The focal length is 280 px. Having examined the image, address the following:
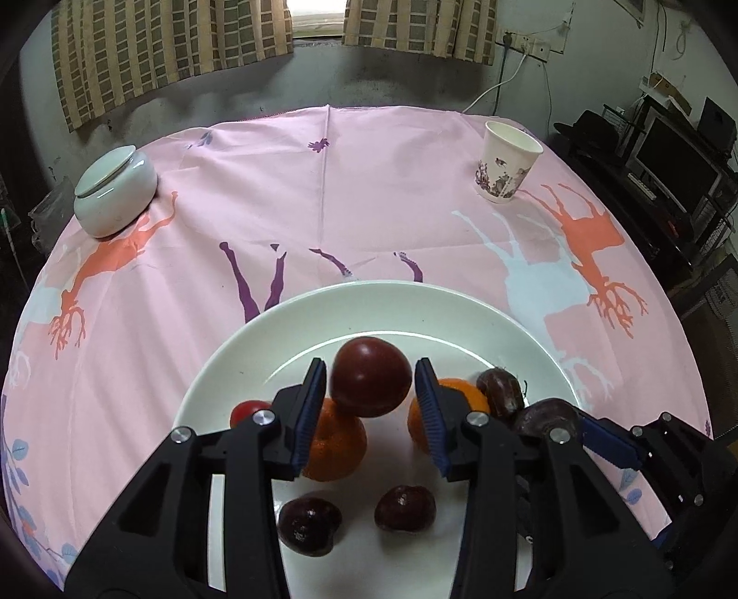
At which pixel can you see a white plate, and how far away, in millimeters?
[461,318], 183 millimeters

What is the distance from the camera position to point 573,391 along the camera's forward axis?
144mm

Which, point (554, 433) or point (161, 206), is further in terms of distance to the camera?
point (161, 206)

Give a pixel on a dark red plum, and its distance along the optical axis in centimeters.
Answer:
(371, 383), 10.4 centimeters

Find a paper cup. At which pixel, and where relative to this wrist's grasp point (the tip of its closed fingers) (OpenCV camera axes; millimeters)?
[508,161], offset (149, -175, 125)

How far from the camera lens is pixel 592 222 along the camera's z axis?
28.3 centimetres

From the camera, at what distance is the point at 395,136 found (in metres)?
0.376

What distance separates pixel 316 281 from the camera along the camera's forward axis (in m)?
0.216

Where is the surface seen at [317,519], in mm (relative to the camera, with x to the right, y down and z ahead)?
(-26, 112, 105)

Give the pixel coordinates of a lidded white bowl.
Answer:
[116, 191]

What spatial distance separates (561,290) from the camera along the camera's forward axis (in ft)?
0.742

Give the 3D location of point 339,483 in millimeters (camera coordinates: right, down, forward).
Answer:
(-17, 111, 137)

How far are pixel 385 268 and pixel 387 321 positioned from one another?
2.61 inches

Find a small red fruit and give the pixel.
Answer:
(249, 411)

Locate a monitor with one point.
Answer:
(678,166)

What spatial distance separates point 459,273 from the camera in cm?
23.9

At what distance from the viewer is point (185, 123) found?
714 mm

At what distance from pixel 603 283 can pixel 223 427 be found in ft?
1.198

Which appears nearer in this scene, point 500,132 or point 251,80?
point 500,132

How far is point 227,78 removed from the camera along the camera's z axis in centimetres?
64.1

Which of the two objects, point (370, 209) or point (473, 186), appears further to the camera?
point (473, 186)

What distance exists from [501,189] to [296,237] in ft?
0.764

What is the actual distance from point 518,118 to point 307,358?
1189 millimetres
